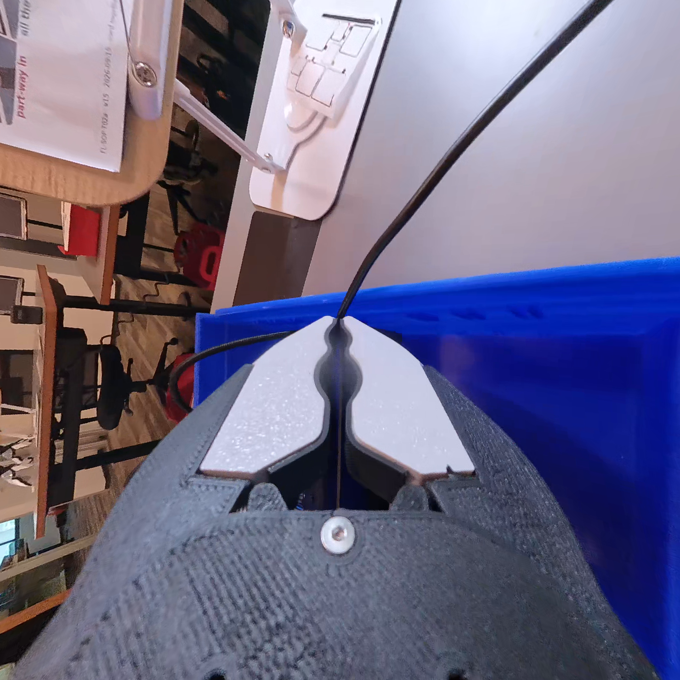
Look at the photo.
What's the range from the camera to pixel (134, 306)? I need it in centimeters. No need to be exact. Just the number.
160
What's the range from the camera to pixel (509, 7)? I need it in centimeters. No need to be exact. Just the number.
18
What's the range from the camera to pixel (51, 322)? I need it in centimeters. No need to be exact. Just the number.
113
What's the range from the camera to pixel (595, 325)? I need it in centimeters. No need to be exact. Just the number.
13
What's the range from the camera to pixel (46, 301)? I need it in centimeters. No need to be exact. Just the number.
116
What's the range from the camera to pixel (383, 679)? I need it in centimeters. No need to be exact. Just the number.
4
